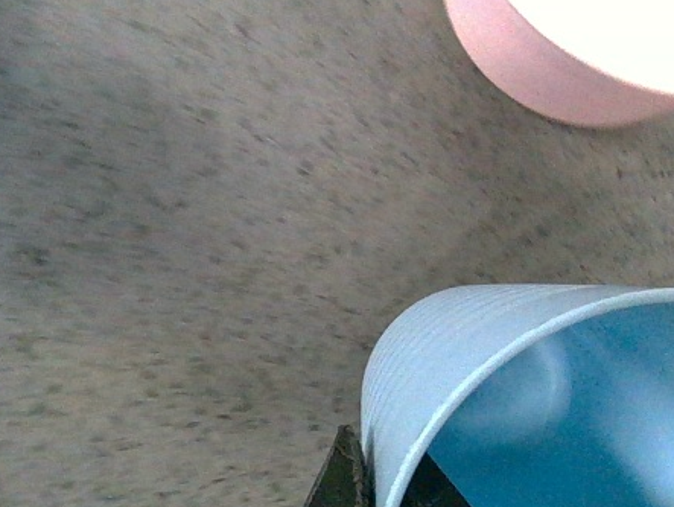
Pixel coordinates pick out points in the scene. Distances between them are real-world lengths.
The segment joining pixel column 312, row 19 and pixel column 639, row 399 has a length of 15.8 centimeters.
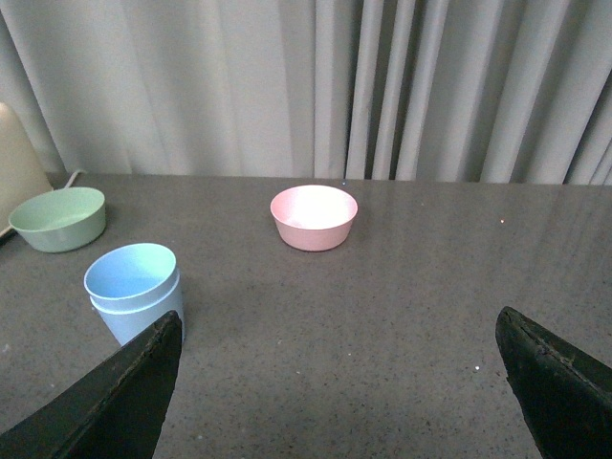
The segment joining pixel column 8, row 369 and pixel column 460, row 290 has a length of 48.5 centimeters.
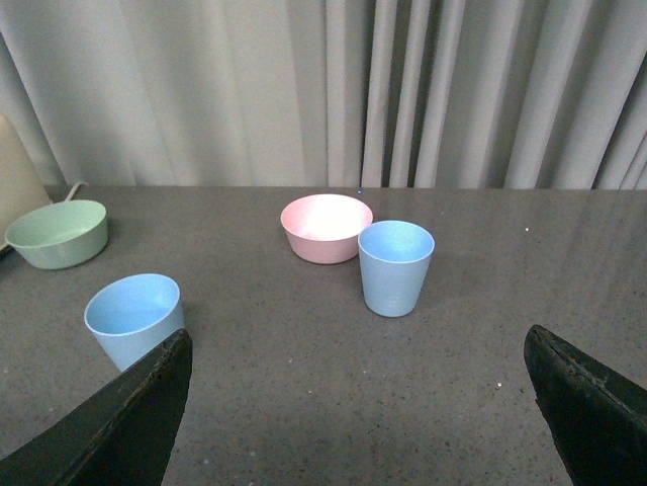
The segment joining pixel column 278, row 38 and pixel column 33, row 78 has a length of 40.9 centimeters.
